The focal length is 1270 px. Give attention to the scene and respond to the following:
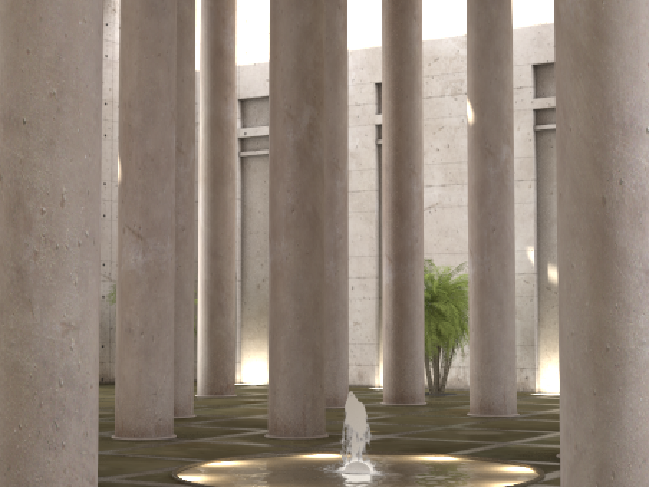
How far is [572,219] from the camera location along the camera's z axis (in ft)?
30.4

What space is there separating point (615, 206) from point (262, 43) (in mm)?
24567

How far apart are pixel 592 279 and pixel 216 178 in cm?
1858

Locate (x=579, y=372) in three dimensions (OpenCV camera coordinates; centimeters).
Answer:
(184, 93, 915)

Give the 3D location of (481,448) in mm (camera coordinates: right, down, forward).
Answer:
(1970, 2570, 15956)

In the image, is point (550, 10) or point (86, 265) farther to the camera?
point (550, 10)

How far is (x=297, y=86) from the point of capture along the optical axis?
696 inches

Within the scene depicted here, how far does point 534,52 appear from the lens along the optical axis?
1127 inches

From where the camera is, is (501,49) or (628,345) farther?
(501,49)

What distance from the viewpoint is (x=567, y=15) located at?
9361mm

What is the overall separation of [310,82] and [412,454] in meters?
5.50

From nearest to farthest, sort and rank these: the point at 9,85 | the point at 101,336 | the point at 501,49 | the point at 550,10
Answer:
1. the point at 9,85
2. the point at 501,49
3. the point at 550,10
4. the point at 101,336

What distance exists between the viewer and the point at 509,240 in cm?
2155

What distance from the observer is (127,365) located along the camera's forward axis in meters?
17.4

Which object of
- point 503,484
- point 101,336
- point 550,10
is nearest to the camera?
point 503,484

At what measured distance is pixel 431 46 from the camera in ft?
98.7

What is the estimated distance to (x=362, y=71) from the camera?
102 feet

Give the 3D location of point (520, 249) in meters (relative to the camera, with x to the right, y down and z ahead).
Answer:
(4.41, 0.13, 28.58)

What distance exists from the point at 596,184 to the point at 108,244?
25404 millimetres

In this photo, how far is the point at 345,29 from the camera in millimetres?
23956

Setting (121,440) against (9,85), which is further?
(121,440)

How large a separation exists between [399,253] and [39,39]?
1604cm

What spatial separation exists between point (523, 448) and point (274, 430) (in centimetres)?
354
